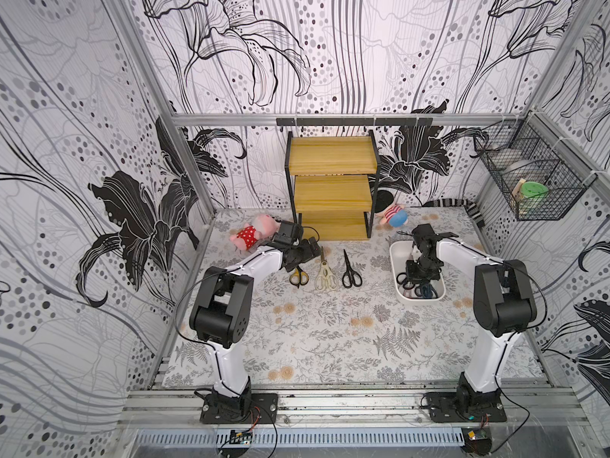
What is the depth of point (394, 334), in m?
0.88
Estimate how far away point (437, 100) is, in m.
0.91
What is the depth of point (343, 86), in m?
0.88
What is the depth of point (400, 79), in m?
0.86
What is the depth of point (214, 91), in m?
0.88
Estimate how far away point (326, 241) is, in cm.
113.3
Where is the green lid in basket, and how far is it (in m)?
(528, 189), 0.810 m
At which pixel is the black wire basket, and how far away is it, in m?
(534, 169), 0.801 m
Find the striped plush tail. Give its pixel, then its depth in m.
(471, 207), 1.234 m
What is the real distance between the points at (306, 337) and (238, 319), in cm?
41.4
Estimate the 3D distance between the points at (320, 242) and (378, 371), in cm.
51.3
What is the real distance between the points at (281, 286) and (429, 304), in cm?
51.8
